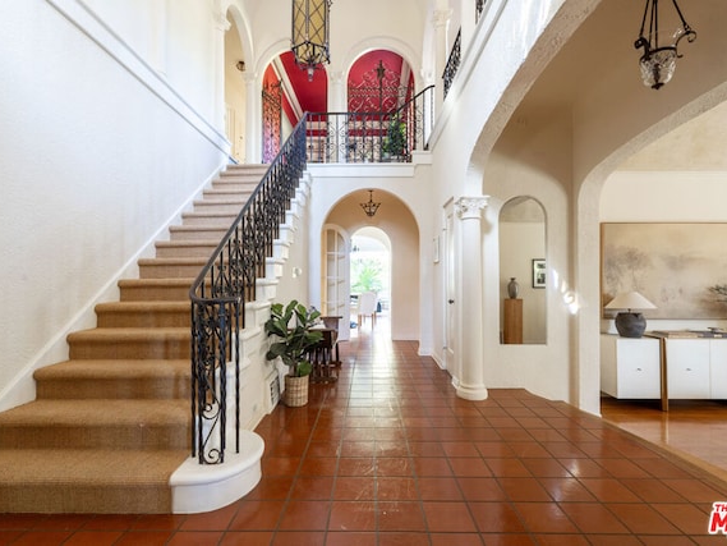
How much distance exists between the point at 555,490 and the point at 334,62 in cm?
799

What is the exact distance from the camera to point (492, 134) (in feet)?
10.9

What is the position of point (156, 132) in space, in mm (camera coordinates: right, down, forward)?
(-2239, -1520, 3835)

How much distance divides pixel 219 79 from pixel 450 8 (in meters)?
3.63

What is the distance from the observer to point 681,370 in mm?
4515

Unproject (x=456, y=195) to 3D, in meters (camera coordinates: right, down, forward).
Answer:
(1.11, -0.93, 4.23)

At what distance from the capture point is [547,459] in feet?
8.23

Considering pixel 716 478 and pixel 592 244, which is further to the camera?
pixel 592 244

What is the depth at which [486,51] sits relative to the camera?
3.13 metres

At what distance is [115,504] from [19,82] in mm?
2660

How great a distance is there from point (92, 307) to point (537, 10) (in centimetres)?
382

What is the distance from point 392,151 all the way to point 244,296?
458cm

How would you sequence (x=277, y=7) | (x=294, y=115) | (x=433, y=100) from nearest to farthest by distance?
(x=433, y=100) < (x=277, y=7) < (x=294, y=115)

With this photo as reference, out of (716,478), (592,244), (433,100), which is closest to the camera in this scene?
(716,478)

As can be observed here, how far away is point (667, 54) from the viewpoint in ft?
7.08

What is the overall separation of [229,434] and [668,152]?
616cm

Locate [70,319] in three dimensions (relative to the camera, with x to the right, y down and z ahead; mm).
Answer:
(-2230, 350, 2699)

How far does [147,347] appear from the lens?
263cm

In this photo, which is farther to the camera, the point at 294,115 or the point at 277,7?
the point at 294,115

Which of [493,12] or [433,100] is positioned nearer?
[493,12]

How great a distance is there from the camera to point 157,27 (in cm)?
408

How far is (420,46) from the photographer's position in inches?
287

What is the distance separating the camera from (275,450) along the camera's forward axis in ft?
8.48
